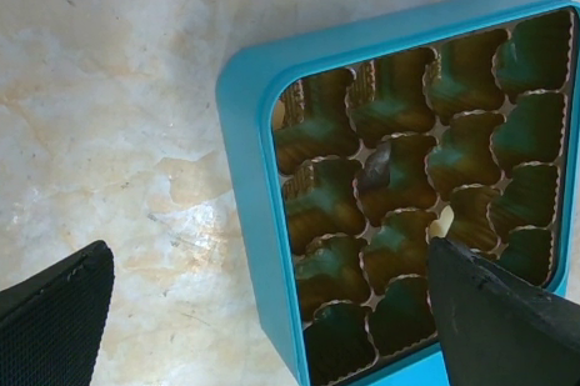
Judging by the photo, are the gripper fingertips left of the soft white sheen near <188, 222> or right of it? Answer: right
Answer up or down. In the frame, which way is the soft white sheen near <188, 222> from the blue tin near <250, 133>? Answer: down
Would a 210 mm forward shift leave the gripper's fingertips beyond the blue tin near <250, 133>? Answer: yep
